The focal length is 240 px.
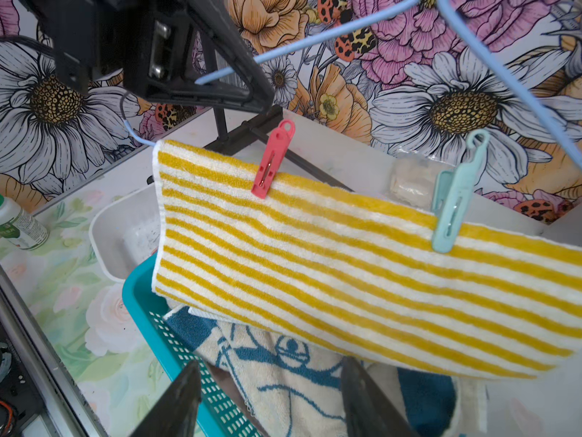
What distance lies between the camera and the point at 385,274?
18.7cm

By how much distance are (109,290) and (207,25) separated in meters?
0.41

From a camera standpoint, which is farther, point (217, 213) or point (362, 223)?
point (217, 213)

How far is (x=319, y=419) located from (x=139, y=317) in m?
0.21

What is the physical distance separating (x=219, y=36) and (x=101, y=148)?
60.8 centimetres

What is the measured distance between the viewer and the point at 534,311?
0.17m

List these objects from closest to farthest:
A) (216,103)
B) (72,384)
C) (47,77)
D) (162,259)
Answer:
(216,103), (162,259), (72,384), (47,77)

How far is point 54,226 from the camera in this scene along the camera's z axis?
1.418 ft

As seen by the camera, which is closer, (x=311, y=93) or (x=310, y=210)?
(x=310, y=210)

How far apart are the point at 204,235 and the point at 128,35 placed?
13.4 cm

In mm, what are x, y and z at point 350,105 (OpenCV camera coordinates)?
(144, -259, 627)

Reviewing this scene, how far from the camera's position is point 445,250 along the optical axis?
6.59 inches

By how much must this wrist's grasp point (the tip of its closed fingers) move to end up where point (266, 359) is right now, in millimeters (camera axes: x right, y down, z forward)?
(-18, 83, 155)

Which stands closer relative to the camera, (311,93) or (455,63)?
(455,63)

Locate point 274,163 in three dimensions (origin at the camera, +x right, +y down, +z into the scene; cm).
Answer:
(-1.2, -3.4, 16.5)

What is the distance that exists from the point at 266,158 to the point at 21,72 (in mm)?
561

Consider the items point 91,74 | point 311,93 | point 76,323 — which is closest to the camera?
point 91,74

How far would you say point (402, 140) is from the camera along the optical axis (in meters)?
0.61

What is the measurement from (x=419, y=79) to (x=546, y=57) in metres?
0.17

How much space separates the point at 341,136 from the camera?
657 mm

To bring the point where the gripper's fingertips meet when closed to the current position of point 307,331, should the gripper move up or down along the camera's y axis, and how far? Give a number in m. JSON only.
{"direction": "down", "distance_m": 0.042}

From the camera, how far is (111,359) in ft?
1.04

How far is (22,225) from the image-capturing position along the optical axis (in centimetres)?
37.1

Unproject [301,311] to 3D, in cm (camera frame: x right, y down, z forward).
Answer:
(0.8, 7.7, 21.6)

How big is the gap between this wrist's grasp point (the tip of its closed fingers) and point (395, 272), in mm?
125

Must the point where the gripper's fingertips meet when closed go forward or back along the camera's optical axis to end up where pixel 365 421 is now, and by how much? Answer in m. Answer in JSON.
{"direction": "back", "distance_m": 0.021}

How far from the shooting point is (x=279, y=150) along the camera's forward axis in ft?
0.52
